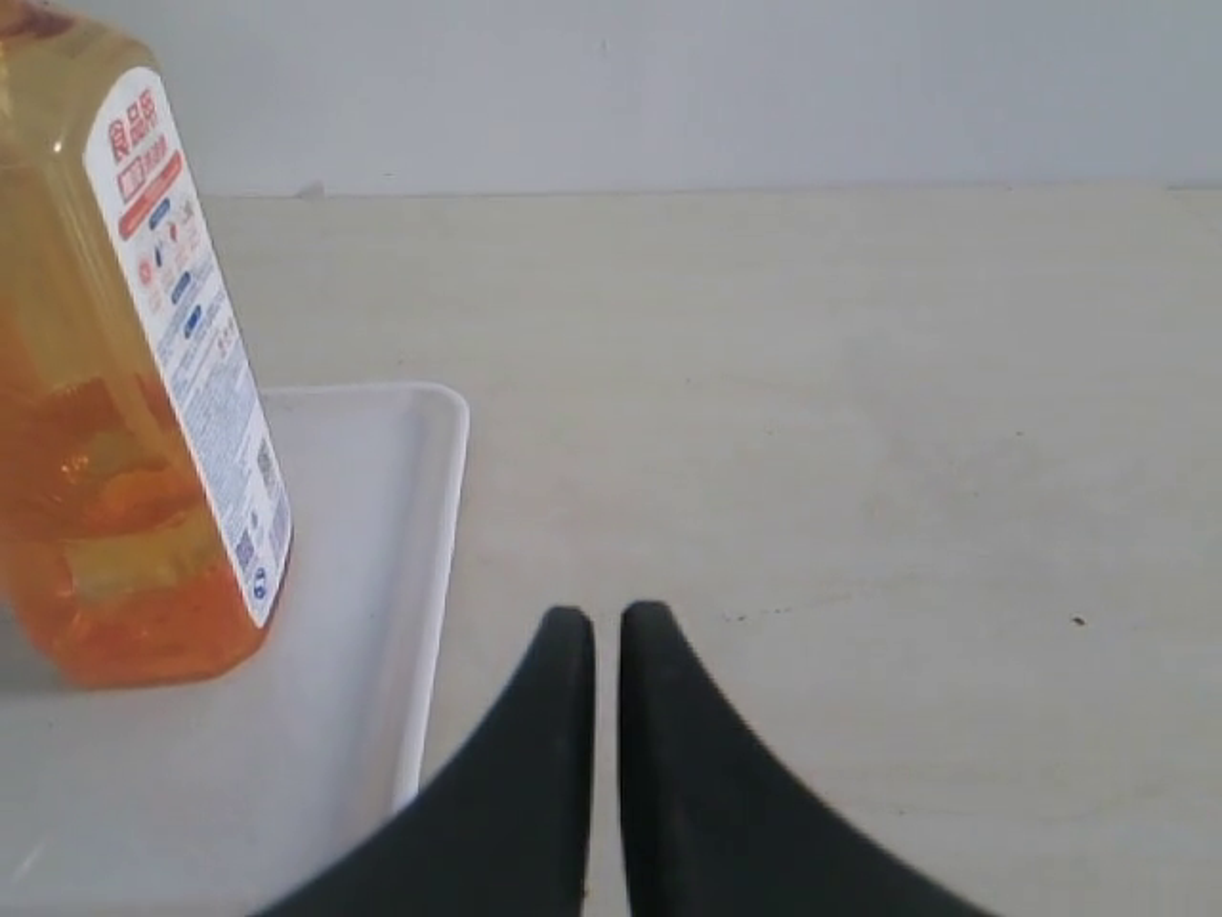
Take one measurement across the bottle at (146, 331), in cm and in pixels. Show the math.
Physical size ~ 19.8 cm
Opposite edges: (146, 48), (146, 682)
Size in the image = 682 - 48 = 634 px
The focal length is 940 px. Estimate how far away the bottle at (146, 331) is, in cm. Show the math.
Distance from the camera = focal length * physical size / size in the image = 940 * 19.8 / 634 = 29.4 cm
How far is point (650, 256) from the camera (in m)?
0.591
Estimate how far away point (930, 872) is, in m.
0.267
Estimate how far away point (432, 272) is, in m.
0.581
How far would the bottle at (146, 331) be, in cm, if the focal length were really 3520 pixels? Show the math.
Distance from the camera = focal length * physical size / size in the image = 3520 * 19.8 / 634 = 109.9 cm
